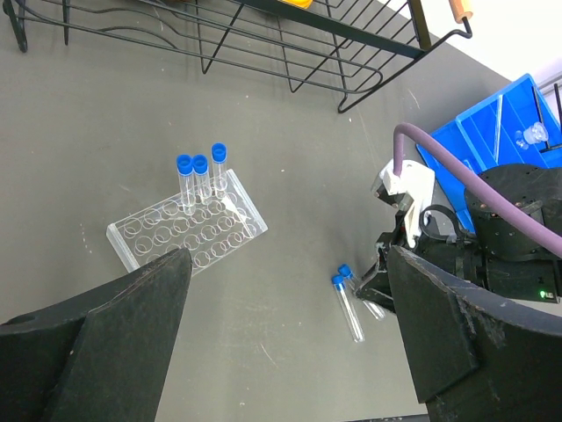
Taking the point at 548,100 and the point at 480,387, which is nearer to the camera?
the point at 480,387

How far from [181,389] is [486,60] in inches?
36.02

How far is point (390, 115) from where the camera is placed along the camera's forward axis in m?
0.571

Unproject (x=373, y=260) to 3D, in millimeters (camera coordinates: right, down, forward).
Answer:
(119, 66, 463)

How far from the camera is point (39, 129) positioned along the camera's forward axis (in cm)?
31.5

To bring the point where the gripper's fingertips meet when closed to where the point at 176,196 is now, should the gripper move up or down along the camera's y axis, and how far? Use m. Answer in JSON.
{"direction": "up", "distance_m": 0.035}

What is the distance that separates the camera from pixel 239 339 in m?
0.348

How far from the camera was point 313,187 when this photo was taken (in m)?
0.449

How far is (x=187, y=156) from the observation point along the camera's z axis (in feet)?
0.925

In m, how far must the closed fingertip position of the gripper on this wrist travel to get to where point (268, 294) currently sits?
0.240

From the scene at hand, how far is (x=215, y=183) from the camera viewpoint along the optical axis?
37.7 centimetres

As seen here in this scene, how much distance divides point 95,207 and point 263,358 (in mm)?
223

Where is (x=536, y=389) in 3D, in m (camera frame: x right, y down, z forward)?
(0.045, 0.032, 0.061)

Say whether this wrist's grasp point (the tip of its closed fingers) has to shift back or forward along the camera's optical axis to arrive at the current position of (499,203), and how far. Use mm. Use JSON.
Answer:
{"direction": "forward", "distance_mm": 54}

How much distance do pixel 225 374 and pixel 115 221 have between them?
0.181 m

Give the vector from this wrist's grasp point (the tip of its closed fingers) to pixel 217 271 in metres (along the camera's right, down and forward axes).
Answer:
(-0.072, 0.043, 0.208)

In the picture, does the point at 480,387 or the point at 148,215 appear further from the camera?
the point at 148,215

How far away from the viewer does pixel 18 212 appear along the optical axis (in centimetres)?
28.9

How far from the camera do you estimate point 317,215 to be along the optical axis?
439 mm

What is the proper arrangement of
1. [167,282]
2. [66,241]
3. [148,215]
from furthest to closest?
[148,215]
[66,241]
[167,282]

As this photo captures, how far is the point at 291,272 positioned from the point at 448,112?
0.482 meters

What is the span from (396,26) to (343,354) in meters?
0.608

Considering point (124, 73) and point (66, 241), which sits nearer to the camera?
point (66, 241)

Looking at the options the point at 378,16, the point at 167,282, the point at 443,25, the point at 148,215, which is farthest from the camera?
the point at 443,25

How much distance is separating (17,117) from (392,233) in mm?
366

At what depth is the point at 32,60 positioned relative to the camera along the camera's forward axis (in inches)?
12.94

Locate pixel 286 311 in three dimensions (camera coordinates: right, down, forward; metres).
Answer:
(0.001, 0.111, 0.382)
